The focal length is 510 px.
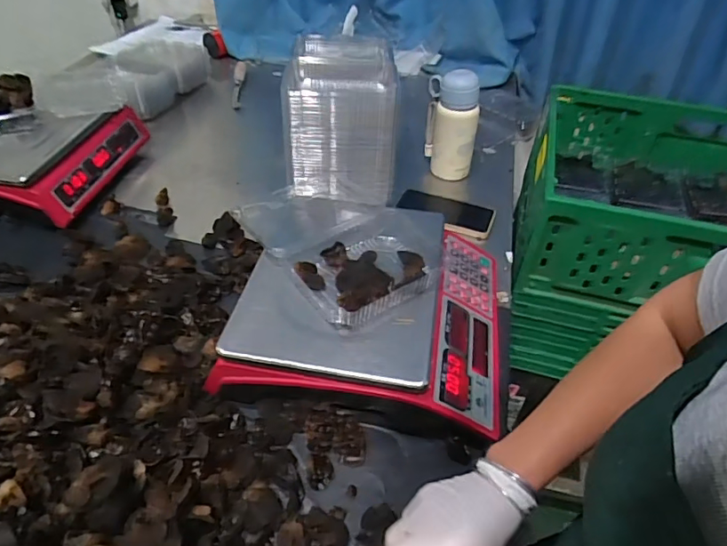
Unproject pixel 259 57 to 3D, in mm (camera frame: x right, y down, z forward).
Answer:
(-294, -606, 1446)

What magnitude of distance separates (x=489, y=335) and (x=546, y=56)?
99.4cm

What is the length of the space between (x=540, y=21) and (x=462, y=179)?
2.042 ft

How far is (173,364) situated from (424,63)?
41.53 inches

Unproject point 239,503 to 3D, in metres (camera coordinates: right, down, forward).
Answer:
(-0.119, 0.222, 0.494)

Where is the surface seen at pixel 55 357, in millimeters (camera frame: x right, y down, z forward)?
(-319, 87, 533)

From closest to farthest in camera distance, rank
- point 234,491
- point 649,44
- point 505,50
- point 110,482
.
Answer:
point 110,482 < point 234,491 < point 649,44 < point 505,50

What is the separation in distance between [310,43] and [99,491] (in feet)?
2.584

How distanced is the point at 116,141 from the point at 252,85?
42.7cm

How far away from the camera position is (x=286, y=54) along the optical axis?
150.9 centimetres

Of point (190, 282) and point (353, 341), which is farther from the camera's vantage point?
point (190, 282)

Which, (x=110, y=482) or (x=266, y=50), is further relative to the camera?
(x=266, y=50)

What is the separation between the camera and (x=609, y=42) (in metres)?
1.231

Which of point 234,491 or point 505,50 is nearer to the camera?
point 234,491

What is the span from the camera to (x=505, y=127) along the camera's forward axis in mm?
1081

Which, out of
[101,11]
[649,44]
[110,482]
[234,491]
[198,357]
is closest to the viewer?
[110,482]

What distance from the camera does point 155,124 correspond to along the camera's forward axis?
1121 millimetres

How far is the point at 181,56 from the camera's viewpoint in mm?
1237

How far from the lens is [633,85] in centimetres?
127.0

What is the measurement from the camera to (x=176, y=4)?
1636 millimetres

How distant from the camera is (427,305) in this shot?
585 millimetres

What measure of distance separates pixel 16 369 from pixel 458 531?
0.453 metres

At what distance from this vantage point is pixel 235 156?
1022 millimetres
